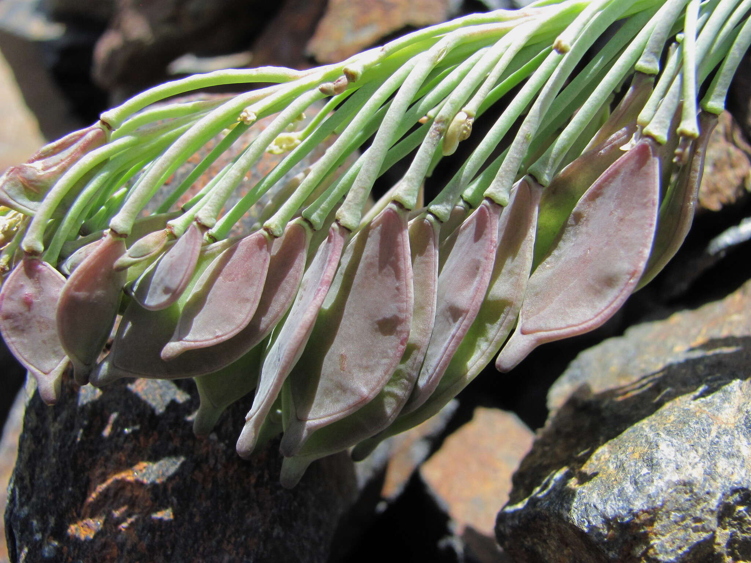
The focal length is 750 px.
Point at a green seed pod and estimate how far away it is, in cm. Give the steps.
Pixel: (487, 314)
Opposite edges: (359, 460), (541, 188)
Apparent span = √((541 - 359)² + (460 - 188)²) = 327 px
True span ≈ 1.4 cm
Distance from the camera = focal length × true span / apparent span = 750 × 1.4 / 327 = 3.2 cm
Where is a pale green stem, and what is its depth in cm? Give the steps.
Pixel: (196, 85)
Opposite edges: (101, 115), (311, 71)
Apparent span = √((311 - 101)² + (115 - 71)²) = 215 px
True span ≈ 1.0 cm
Distance from the camera = focal length × true span / apparent span = 750 × 1.0 / 215 = 3.5 cm
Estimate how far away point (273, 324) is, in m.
0.032
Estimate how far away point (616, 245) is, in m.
0.031
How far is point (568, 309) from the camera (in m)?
0.031
